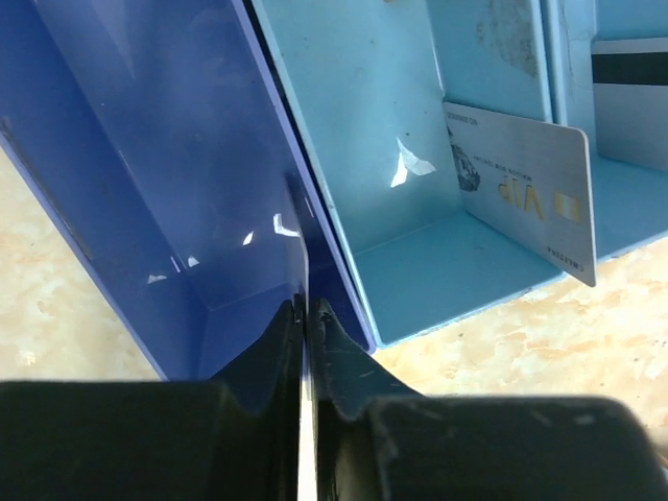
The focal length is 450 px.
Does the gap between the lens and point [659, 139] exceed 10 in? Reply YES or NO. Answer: NO
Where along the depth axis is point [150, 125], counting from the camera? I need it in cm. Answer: 18.0 cm
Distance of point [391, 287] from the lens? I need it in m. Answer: 0.190 m
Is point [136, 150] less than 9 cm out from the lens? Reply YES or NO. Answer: NO
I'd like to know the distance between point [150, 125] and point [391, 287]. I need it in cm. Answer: 12.0 cm
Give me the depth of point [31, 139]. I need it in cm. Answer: 12.4 cm
